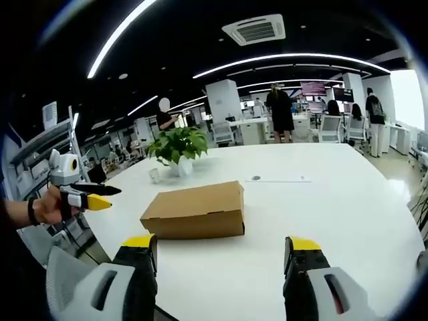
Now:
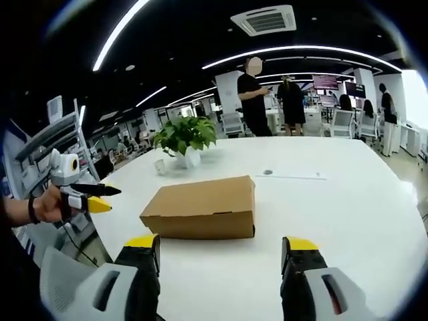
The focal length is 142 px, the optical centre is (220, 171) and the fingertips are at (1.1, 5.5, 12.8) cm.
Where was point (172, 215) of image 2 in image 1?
[170, 216]
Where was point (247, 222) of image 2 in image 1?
[236, 220]
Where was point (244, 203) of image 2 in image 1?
[234, 204]
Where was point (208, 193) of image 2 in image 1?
[202, 197]
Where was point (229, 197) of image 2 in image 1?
[220, 199]
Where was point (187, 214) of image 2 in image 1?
[184, 215]
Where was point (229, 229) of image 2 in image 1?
[220, 228]
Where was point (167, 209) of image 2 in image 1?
[165, 212]
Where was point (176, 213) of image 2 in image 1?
[173, 215]
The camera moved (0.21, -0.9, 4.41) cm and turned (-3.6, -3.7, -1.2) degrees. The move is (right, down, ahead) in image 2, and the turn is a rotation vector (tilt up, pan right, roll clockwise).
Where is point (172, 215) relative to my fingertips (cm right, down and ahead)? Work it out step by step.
Match in image 1: (170, 216)
Lens distortion: too large to triangulate
Estimated depth: about 31.1 cm
Right of the camera: about -11.4 cm
Down from the camera: about 10.3 cm
From the fingertips = (right, down, depth) - fingertips = (-11.4, 10.3, 31.1) - (1.1, 5.5, 12.8) = (-12.5, 4.8, 18.3) cm
Would the fingertips close on that exact spot? no
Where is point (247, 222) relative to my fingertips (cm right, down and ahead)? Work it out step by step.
Match in image 1: (236, 220)
Lens distortion: small
Corrected for the turn = (236, 220) rotated by (3.6, 3.7, 1.2) degrees = (244, 211)
Shift in y = 211 - 222 = -11 px
Pixels from centre = 211 - 171 = 40 px
Depth = (focal length * move down - pixels from centre * move ahead) / shift = (142 * (-0.9) - 40 * 4.41) / (-11) = (-127.8 - 176.4) / (-11) = -304.2 / (-11) = 27.7 cm
Right of the camera: about 5.5 cm
Down from the camera: about 10.5 cm
From the fingertips = (right, down, depth) - fingertips = (5.5, 10.5, 27.7) - (1.1, 5.5, 12.8) = (4.4, 5.0, 14.9) cm
Would the fingertips close on that exact spot? no
